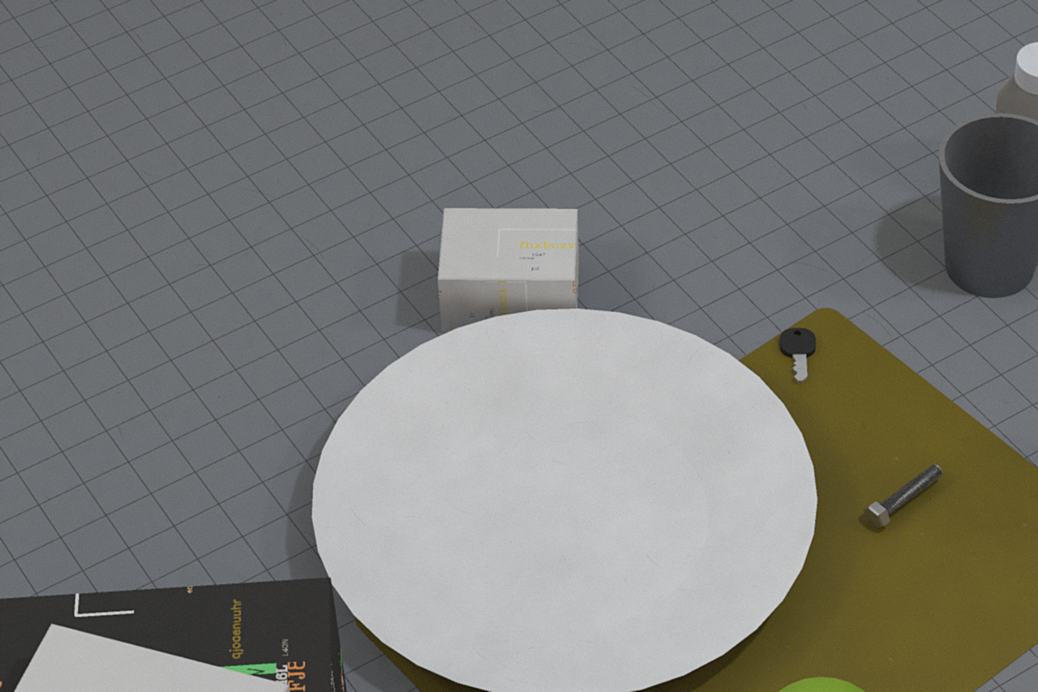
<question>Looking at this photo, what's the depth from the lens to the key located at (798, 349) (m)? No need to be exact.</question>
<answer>approximately 1.4m</answer>
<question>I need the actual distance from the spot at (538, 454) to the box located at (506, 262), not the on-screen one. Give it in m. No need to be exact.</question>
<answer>approximately 0.1m</answer>
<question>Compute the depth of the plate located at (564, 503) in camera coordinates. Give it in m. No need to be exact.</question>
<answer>approximately 1.4m</answer>
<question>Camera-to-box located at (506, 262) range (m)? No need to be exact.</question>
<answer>approximately 1.4m</answer>
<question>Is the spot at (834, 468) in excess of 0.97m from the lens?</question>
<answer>yep</answer>
